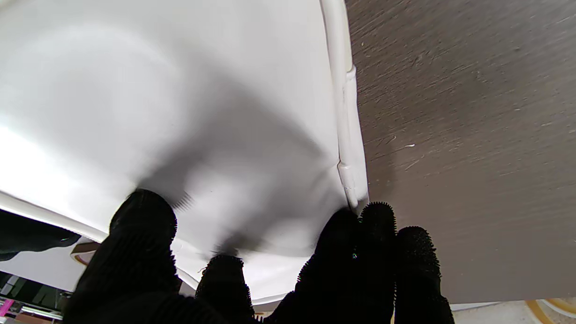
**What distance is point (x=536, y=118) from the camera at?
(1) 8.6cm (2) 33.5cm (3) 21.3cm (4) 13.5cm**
(4) 13.5cm

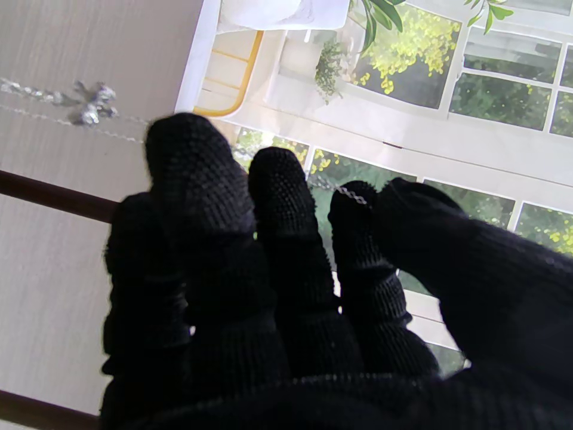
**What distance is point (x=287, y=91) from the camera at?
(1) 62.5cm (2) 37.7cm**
(1) 62.5cm

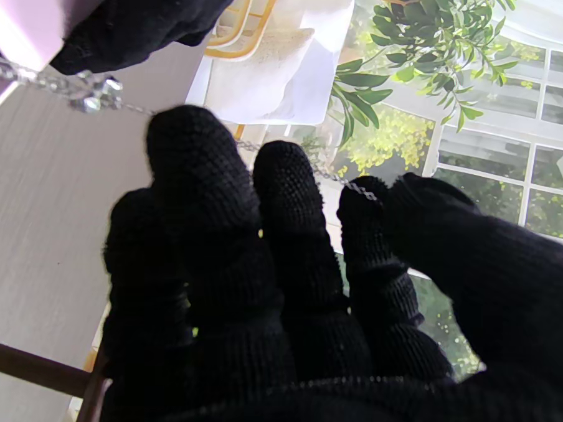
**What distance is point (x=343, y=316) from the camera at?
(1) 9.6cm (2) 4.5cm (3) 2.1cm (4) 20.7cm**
(1) 9.6cm

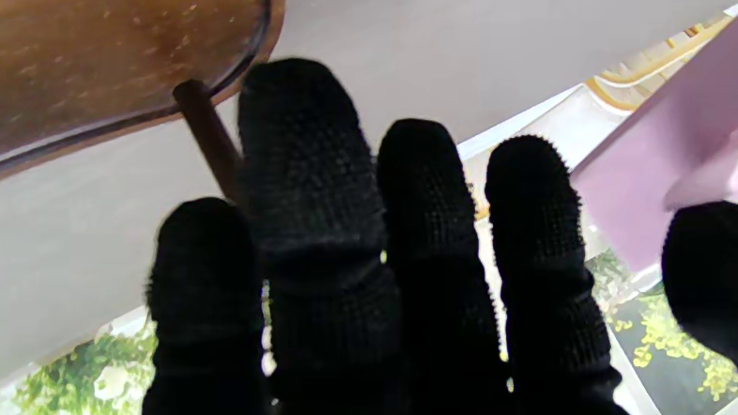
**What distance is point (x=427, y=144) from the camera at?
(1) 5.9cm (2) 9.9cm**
(2) 9.9cm

